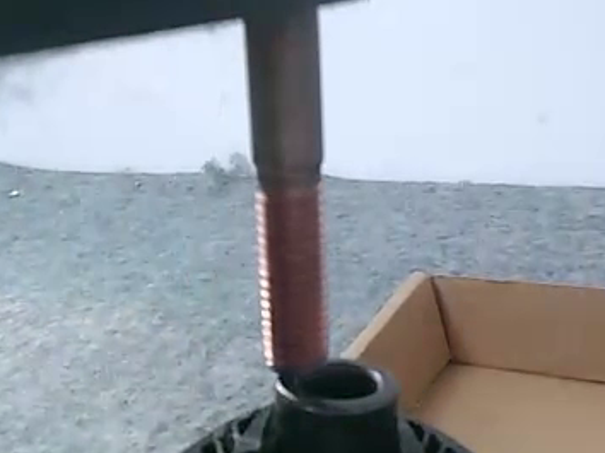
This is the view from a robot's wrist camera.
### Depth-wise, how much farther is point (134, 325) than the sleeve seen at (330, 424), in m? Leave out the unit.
0.268

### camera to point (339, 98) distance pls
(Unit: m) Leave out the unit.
0.466

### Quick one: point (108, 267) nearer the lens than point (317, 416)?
No

